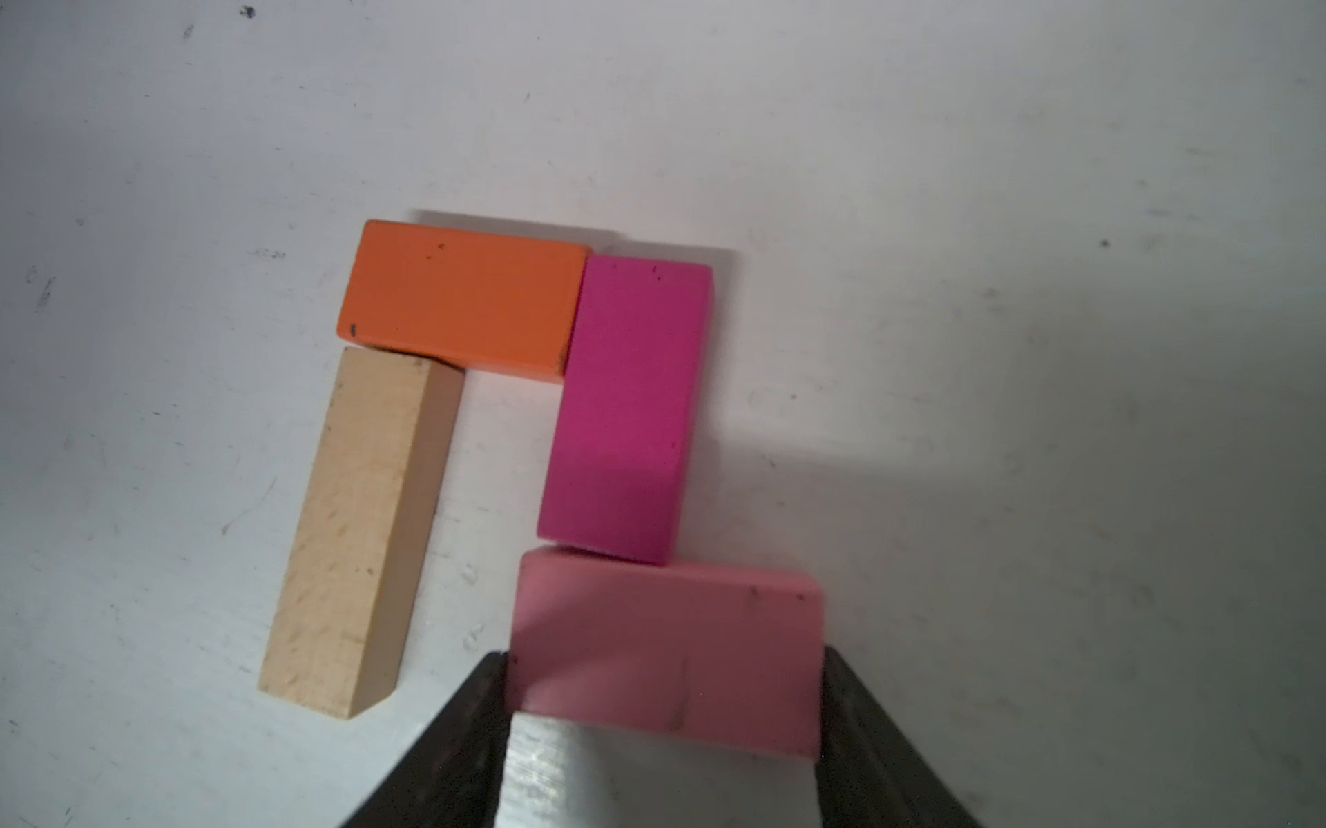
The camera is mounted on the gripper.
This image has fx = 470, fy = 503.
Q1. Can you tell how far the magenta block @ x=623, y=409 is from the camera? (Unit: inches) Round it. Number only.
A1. 4

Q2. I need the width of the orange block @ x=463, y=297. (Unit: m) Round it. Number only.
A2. 0.03

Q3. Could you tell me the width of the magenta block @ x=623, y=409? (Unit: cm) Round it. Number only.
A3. 3

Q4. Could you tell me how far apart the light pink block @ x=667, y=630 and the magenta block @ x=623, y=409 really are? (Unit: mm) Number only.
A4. 41

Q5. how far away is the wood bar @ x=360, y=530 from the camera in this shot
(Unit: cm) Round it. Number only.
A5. 11

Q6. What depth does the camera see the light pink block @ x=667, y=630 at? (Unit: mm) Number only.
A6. 89

